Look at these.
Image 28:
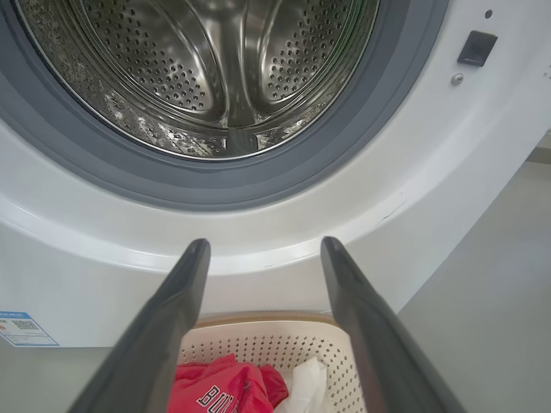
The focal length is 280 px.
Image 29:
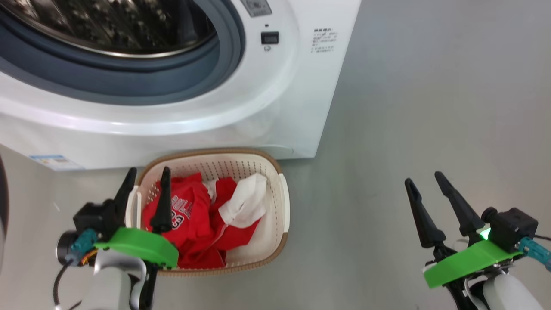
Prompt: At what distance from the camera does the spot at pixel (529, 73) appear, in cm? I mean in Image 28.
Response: 20.5 centimetres.

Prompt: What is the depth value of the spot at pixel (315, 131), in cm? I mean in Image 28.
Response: 26.9 centimetres.

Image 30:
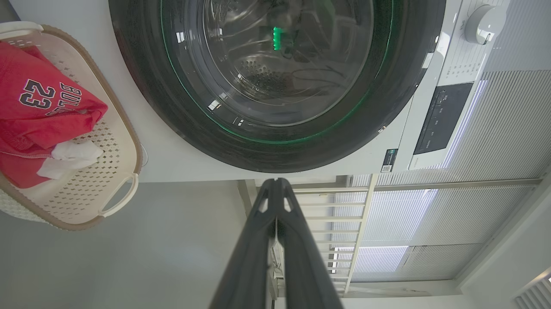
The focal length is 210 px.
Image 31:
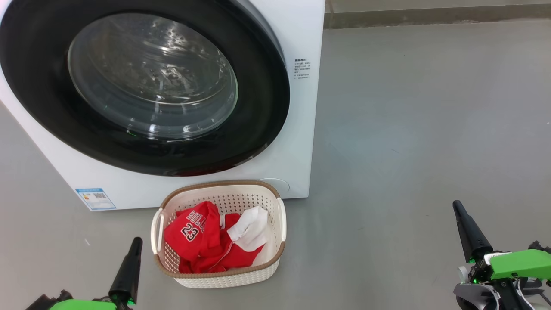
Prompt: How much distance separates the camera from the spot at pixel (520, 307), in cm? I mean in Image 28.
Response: 63.3 centimetres.

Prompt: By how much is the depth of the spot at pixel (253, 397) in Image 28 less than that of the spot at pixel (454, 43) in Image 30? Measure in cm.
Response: 6.4 centimetres.

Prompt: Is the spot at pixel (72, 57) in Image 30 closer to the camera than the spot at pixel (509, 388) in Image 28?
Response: Yes.

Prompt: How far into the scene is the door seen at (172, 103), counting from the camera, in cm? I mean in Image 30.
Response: 37.9 centimetres.

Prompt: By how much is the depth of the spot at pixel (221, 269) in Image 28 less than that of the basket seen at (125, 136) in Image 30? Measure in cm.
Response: 12.8 centimetres.

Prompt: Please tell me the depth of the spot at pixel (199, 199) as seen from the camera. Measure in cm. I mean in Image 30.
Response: 106.3 centimetres.

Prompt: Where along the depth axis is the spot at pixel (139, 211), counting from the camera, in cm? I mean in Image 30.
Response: 65.6 centimetres.

